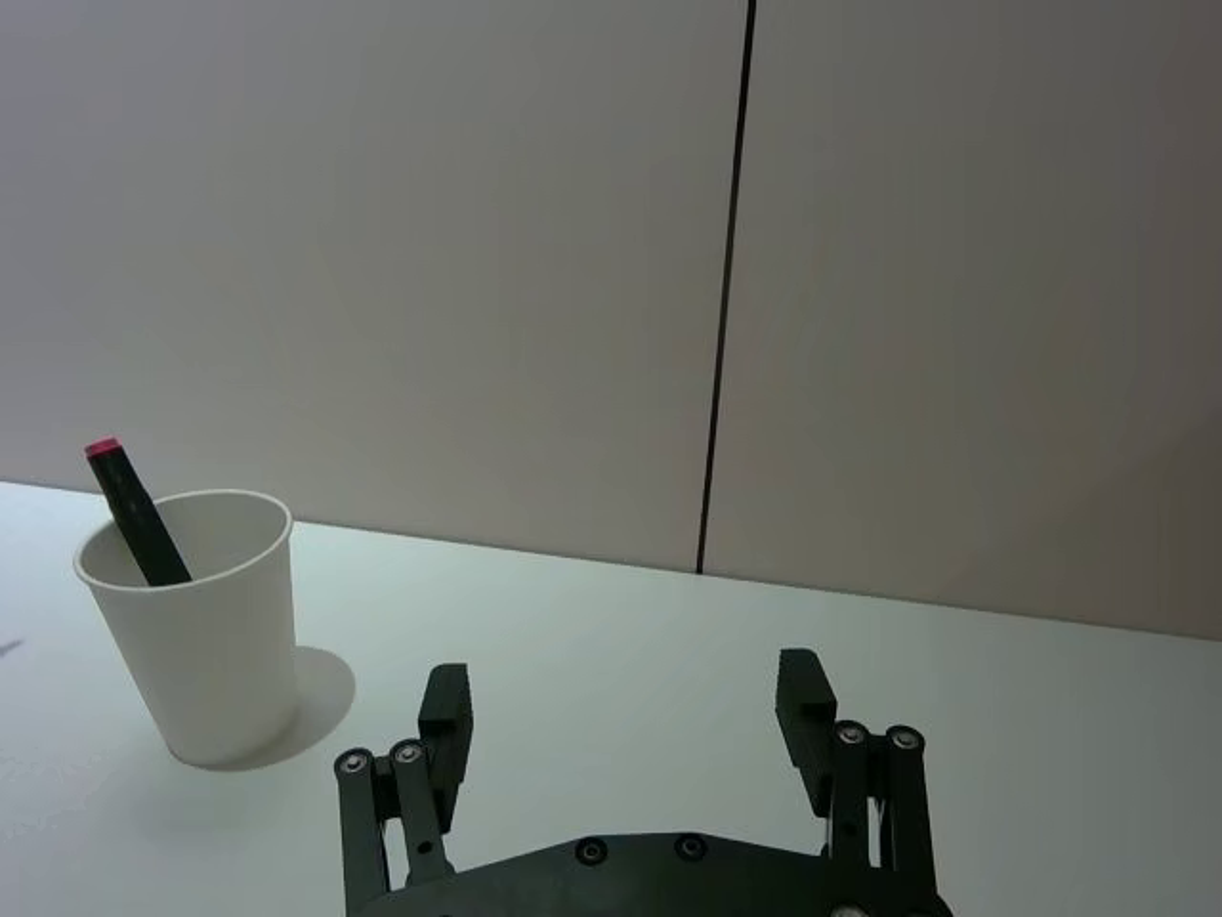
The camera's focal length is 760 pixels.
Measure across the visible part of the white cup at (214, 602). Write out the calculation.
Physical span: about 13.0 cm
Opposite edges: (161, 501), (282, 731)
Span in pixels = sqrt((282 - 161)^2 + (731 - 501)^2) = 260 px
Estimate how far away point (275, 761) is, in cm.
36.9
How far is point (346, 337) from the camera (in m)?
0.504
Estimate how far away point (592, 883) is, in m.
0.099
